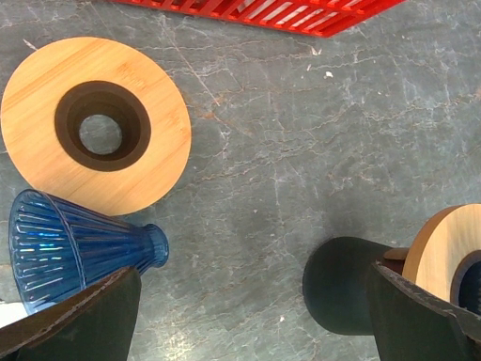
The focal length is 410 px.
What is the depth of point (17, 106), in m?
0.247
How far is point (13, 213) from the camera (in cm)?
24.0
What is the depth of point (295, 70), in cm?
37.2
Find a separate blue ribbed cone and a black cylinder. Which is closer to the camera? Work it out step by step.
Separate blue ribbed cone: pixel (70, 244), depth ~ 22.4 cm
Black cylinder: pixel (338, 268), depth ~ 33.5 cm
Comparison: 22.4 < 33.5
Closer to the camera: separate blue ribbed cone
